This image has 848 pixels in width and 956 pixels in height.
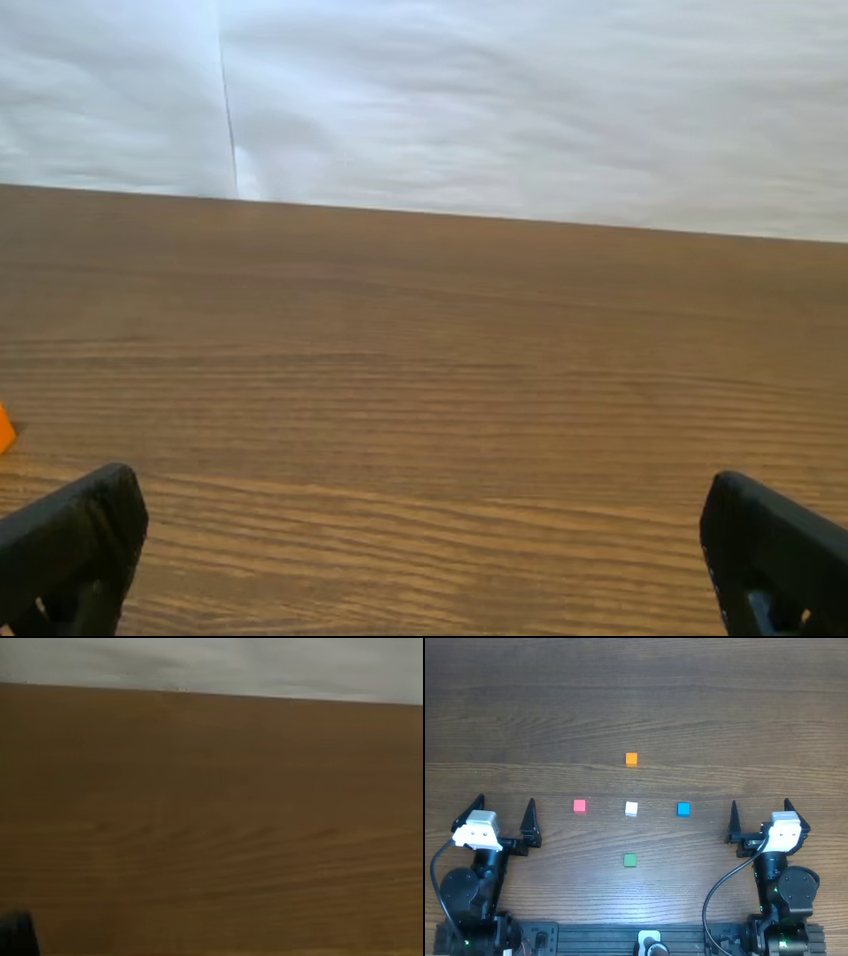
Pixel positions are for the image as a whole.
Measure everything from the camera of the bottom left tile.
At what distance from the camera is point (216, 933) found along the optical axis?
33.2 centimetres

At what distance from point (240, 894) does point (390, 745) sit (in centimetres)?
28.0

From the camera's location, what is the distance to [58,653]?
2.061 feet

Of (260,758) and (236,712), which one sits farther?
(236,712)

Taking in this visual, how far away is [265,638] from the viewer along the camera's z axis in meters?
0.603

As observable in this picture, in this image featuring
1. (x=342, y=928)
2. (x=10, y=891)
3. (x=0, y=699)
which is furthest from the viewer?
(x=0, y=699)

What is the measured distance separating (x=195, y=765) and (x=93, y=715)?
0.152m

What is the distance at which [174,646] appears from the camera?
0.616 m

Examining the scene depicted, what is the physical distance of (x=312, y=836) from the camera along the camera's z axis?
1.351 feet

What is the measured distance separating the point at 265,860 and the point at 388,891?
0.091m

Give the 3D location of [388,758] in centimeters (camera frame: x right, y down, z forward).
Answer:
(18.4, -3.9, 51.8)

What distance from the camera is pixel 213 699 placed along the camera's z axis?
633 mm

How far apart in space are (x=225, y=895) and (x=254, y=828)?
7.8 cm

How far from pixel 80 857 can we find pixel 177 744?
184 millimetres

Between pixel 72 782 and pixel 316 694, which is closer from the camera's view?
pixel 72 782

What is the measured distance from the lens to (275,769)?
0.495m

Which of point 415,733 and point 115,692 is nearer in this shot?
point 415,733

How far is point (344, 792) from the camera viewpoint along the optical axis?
0.464 metres

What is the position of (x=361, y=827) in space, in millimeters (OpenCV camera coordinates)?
(126, 25, 422)

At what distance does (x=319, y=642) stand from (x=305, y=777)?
0.683 feet

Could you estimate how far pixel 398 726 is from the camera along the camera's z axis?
58.2 cm

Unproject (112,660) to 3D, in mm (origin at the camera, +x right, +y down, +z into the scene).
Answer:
(-117, -163, 631)

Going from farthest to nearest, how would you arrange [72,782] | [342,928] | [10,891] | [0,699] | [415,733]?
[0,699]
[415,733]
[72,782]
[10,891]
[342,928]
